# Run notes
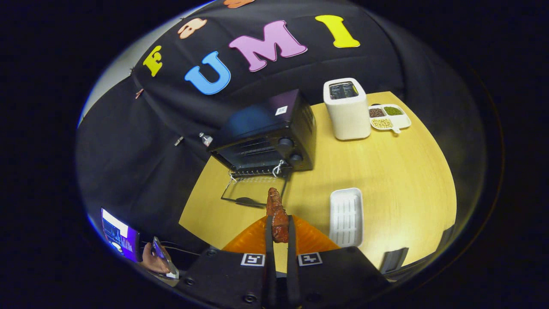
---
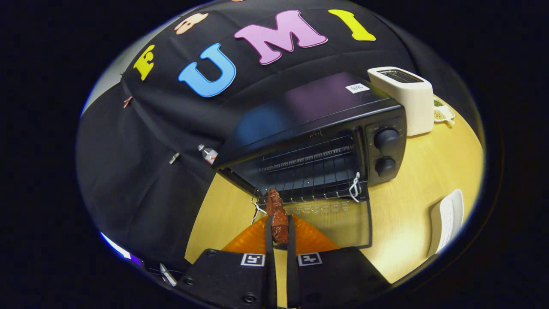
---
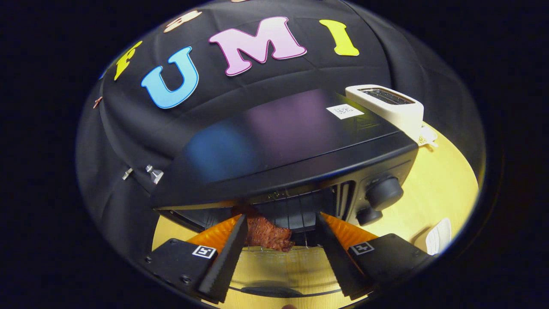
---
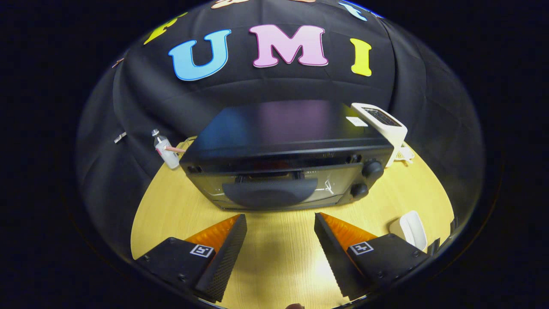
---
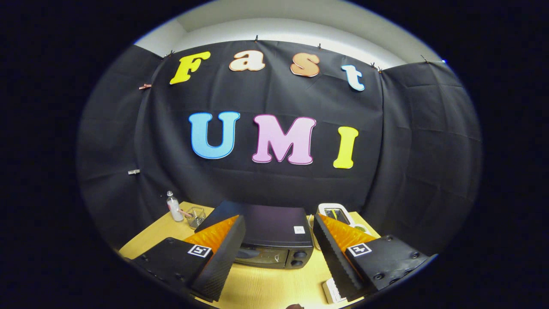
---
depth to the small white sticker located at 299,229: 35.9 cm
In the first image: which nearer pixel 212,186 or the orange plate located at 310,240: the orange plate located at 310,240
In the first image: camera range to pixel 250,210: 43.7 cm
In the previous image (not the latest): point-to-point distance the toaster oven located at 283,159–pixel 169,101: 77.2 cm
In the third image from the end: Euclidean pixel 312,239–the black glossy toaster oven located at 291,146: 19.8 cm
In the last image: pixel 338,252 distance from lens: 6.8 cm
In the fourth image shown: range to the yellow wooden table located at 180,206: 31.5 cm
